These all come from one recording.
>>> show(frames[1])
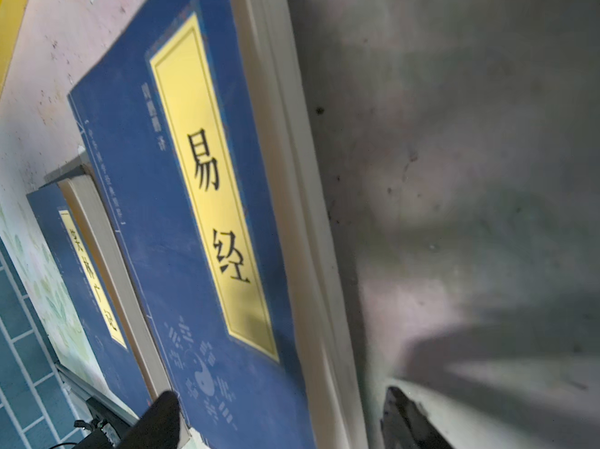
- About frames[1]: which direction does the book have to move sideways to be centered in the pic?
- Right.
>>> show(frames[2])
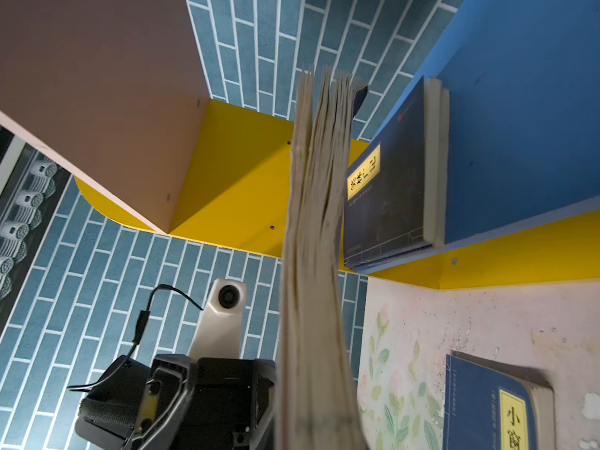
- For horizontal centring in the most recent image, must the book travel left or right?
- Left.
